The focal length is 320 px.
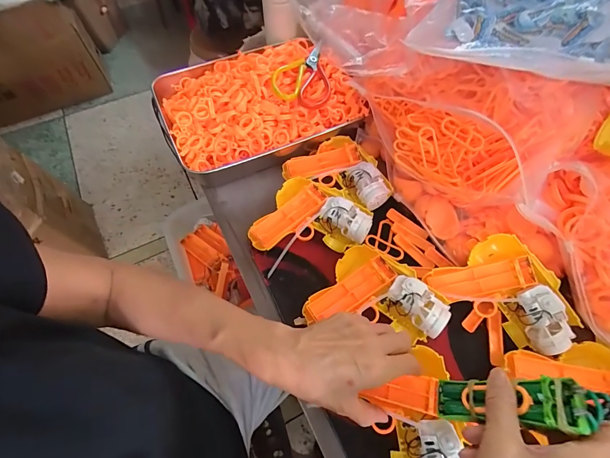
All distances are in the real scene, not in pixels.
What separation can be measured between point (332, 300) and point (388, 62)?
330 millimetres

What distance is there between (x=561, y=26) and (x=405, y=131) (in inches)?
7.25

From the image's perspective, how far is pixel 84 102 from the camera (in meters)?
1.619

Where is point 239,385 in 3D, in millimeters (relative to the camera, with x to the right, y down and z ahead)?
(-91, 216, 447)

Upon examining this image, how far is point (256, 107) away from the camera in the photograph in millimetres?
471

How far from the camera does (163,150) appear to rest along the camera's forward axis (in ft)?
4.762

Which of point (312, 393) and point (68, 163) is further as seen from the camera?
point (68, 163)

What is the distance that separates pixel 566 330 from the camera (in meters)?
0.349

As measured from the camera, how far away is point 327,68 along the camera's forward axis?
1.681ft

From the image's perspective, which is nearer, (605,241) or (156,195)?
(605,241)

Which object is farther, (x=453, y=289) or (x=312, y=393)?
(x=453, y=289)

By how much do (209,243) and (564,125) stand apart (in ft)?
2.018

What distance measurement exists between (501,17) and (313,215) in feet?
1.025

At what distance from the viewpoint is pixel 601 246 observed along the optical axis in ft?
1.134

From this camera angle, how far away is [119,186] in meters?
1.356

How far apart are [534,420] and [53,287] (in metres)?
0.374

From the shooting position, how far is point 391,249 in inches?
17.11

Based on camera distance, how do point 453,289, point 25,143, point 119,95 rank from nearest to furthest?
point 453,289 < point 25,143 < point 119,95

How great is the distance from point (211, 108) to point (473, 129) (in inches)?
14.01

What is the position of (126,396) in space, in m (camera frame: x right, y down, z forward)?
(-0.131, 0.123, 0.239)

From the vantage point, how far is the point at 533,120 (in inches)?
13.98

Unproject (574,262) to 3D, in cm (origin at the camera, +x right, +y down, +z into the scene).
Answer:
(30.0, 3.7, 36.1)

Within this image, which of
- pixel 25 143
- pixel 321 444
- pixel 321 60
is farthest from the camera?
pixel 25 143
